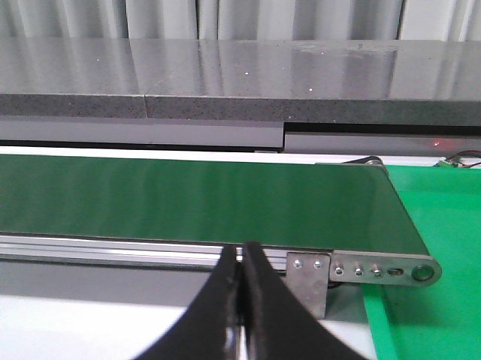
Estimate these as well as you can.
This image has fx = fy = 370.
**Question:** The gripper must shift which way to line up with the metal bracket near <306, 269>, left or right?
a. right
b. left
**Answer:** a

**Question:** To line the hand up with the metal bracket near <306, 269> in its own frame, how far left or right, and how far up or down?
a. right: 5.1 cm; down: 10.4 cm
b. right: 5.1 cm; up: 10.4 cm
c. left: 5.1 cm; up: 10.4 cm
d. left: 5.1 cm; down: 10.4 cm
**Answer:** a

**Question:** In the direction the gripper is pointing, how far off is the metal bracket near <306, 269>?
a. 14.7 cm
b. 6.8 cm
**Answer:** a

